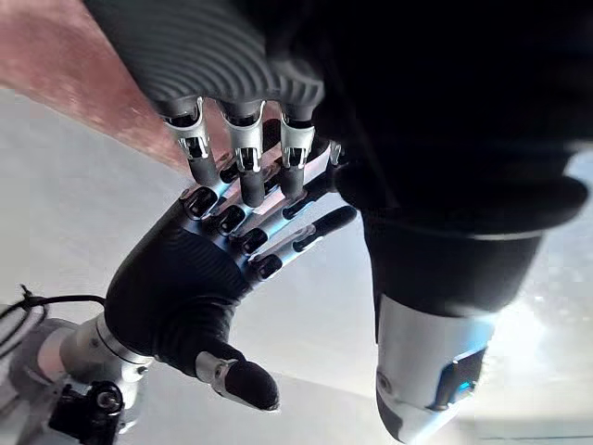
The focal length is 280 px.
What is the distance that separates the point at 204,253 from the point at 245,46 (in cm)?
11.7

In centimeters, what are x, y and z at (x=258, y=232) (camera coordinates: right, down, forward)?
(-2.7, 0.1, 17.1)

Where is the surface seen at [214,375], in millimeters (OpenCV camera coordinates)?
(-43, 70, 136)

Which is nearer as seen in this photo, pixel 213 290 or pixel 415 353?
pixel 415 353

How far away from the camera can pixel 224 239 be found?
163 millimetres

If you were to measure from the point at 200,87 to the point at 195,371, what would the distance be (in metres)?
0.133

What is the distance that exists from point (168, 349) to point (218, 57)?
0.146 meters

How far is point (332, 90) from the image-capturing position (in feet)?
0.135

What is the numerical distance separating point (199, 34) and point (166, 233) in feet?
0.374

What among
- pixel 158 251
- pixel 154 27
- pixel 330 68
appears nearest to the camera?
pixel 330 68

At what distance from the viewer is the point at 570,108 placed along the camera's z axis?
37 millimetres

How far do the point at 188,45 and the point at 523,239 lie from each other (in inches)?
3.08

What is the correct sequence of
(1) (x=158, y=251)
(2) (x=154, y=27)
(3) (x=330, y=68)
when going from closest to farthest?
(3) (x=330, y=68) < (2) (x=154, y=27) < (1) (x=158, y=251)

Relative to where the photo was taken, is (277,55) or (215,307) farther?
(215,307)

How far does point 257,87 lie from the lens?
0.077 m

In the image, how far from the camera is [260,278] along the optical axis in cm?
17.3

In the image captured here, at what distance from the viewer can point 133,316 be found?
15.9 centimetres

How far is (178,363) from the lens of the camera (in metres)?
0.152

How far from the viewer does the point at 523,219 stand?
40mm

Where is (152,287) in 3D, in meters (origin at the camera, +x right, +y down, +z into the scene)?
(-0.084, 0.032, 0.157)

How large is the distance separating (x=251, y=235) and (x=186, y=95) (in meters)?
0.094

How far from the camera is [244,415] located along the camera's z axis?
2.203ft

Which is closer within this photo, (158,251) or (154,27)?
(154,27)
